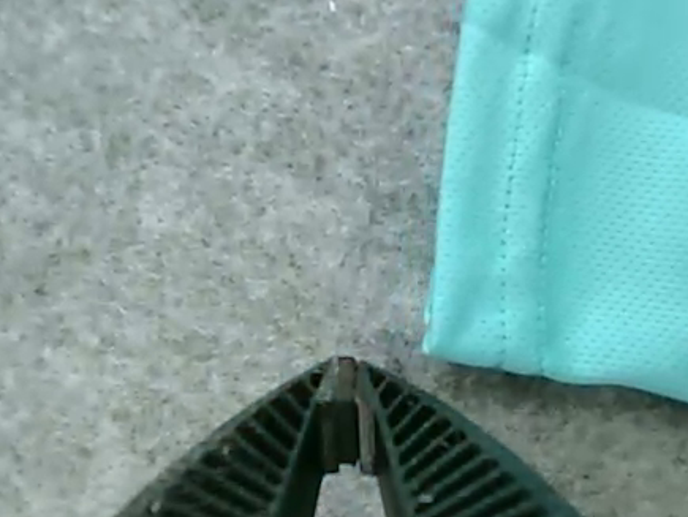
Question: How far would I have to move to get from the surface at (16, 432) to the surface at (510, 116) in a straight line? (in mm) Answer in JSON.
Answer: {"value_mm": 111}

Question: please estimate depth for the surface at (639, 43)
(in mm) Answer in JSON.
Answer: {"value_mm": 116}

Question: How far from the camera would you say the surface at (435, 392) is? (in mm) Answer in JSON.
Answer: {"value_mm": 133}

